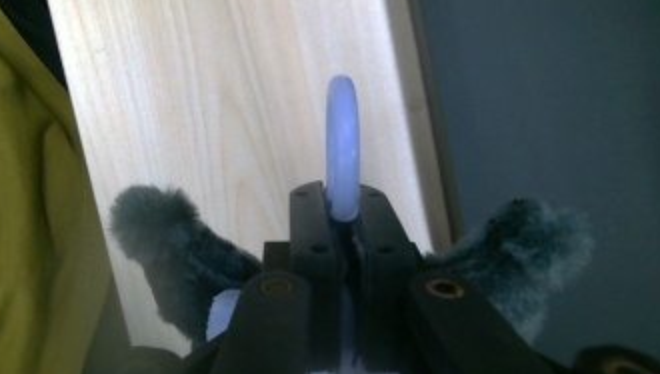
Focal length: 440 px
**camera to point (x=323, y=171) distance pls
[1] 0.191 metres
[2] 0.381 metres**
1

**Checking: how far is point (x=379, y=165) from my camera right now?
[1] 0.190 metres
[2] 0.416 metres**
1

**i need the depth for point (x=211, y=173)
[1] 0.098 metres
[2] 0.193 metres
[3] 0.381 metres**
2

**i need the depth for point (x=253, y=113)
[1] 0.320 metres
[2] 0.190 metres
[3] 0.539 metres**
2

